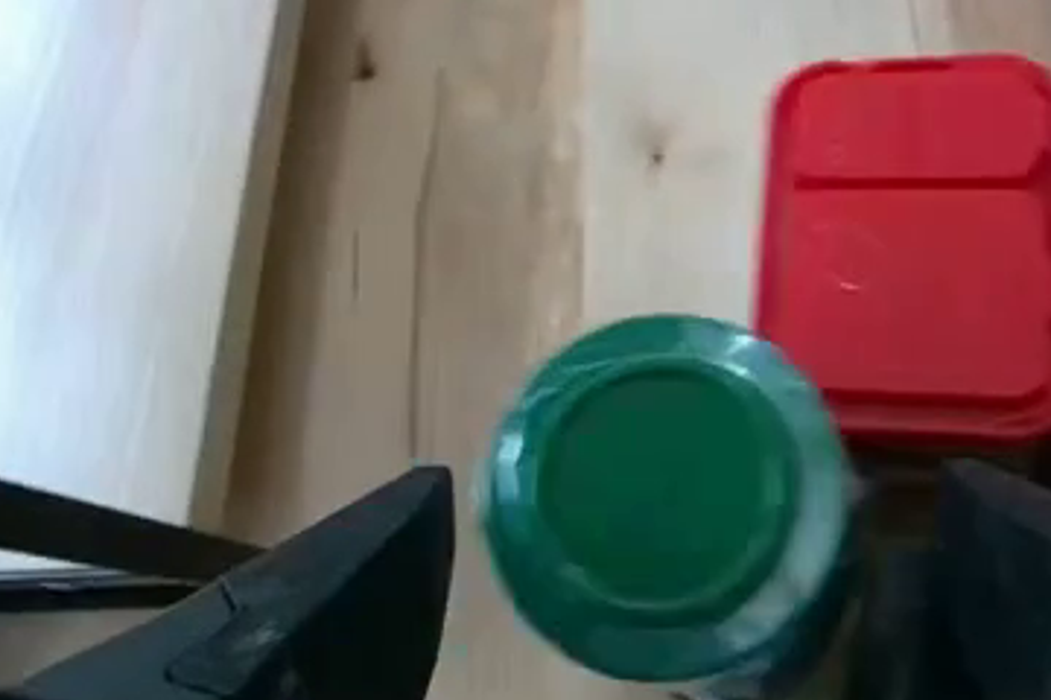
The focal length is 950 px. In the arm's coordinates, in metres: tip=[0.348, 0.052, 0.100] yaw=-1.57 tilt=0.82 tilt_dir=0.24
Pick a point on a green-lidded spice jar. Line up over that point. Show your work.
Green-lidded spice jar: pixel (667, 500)
Spot straight below the gripper: (701, 503)
Error right in the picture ≈ -0.002 m
Error up in the picture ≈ -0.003 m
Picture right, in the arm's axes = (cos(yaw), sin(yaw)) = (cos(-1.57), sin(-1.57)) = (0.001, -1.000)
Picture up, in the arm's axes = (-sin(yaw), cos(yaw)) = (1.000, 0.001)
Move = error right × picture right + error up × picture up = -0.002 × (0.001, -1.000) + (-0.003) × (1.000, 0.001) = (-0.003, 0.002) m
Goal = tip + move = (0.348, 0.052) + (-0.003, 0.002) = (0.345, 0.054) m
Length of the move = √((-0.003)² + 0.002²) = 0.004 m
Lined up to begin with (within 0.02 m)? 0.004 < 0.02, so yes
